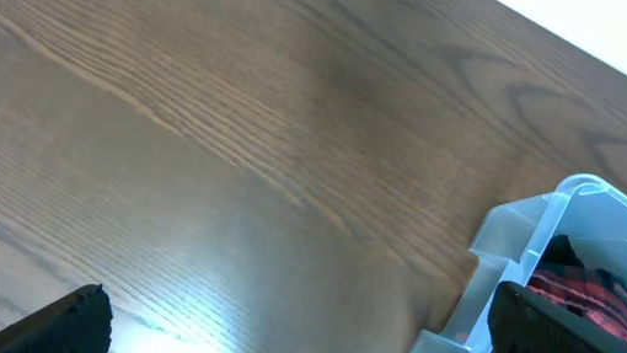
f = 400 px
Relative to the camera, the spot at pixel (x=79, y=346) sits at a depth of 0.08m.
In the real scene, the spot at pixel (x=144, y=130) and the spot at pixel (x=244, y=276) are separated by 0.20m, point to point.
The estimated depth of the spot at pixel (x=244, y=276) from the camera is 0.44m.
